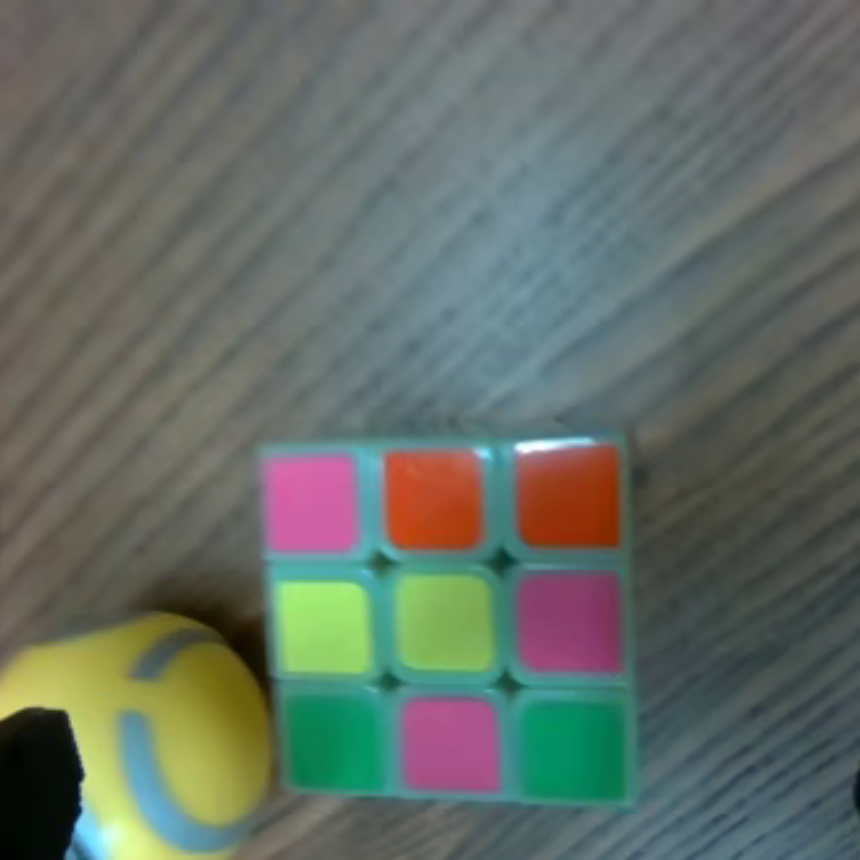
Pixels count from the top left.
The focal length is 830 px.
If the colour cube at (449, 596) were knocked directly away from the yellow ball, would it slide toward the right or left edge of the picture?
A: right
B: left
A
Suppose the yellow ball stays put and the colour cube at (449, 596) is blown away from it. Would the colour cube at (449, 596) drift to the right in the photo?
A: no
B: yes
B
